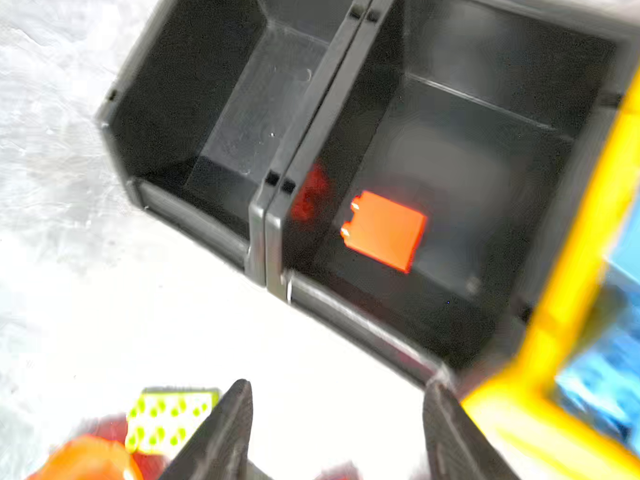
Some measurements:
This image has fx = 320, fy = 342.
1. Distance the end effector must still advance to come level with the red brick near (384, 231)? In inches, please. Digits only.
3.7
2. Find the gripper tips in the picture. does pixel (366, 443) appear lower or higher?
lower
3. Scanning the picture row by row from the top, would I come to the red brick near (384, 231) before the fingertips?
yes
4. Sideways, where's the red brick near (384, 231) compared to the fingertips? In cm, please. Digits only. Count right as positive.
2.6
